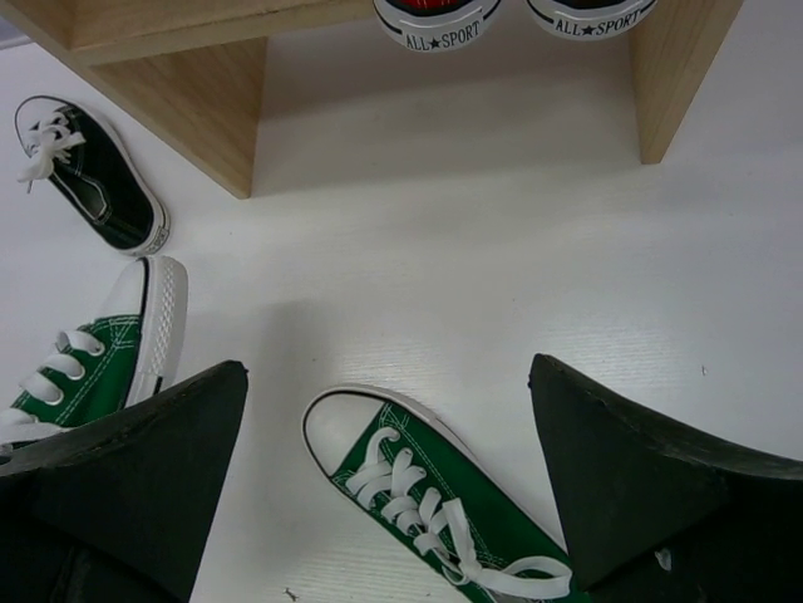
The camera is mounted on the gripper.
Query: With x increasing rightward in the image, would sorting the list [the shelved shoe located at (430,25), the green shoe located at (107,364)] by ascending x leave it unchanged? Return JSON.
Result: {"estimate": "no"}
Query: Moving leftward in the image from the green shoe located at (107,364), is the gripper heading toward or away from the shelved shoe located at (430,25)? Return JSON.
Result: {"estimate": "away from"}
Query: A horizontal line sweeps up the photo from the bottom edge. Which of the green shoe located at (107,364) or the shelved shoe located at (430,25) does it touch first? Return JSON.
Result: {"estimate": "the green shoe"}
